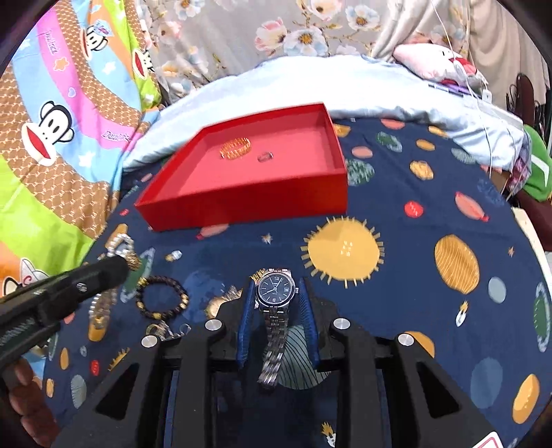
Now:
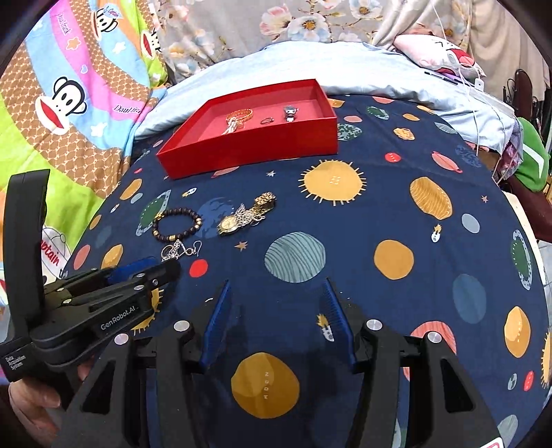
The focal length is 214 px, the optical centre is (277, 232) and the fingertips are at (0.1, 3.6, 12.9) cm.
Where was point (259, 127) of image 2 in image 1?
[252, 182]
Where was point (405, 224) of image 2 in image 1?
[429, 306]
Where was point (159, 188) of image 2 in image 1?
[145, 239]
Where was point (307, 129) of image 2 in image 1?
[311, 182]
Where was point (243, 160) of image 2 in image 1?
[235, 219]
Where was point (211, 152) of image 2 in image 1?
[196, 207]
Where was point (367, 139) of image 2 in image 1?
[381, 183]
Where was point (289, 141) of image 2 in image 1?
[289, 197]
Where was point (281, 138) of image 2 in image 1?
[280, 193]
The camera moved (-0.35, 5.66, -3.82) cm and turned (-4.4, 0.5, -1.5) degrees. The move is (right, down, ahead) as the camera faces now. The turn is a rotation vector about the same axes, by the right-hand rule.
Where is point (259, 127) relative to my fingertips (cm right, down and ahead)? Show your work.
In image 1: (252, 182)
Lens distortion: too large to triangulate
Estimated depth ≈ 21.9 cm
Right of the camera ≈ -2.0 cm
Down from the camera ≈ -11.7 cm
From the fingertips = (right, down, depth) - fingertips = (-2.0, -11.7, 21.9) - (0.1, 3.6, 12.9) = (-2.1, -15.3, 9.0) cm
If I closed now, would that point be between the fingertips? no
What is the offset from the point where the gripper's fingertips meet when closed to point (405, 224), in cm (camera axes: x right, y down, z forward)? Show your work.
In image 1: (429, 306)
Lens distortion: too large to triangulate
Estimated depth ≈ 16.6 cm
Right of the camera ≈ 11.5 cm
Down from the camera ≈ -0.6 cm
From the fingertips = (right, down, depth) - fingertips = (11.5, -0.6, 16.6) - (0.1, 3.6, 12.9) = (11.4, -4.2, 3.7) cm
If I closed now, would that point be between the fingertips? no
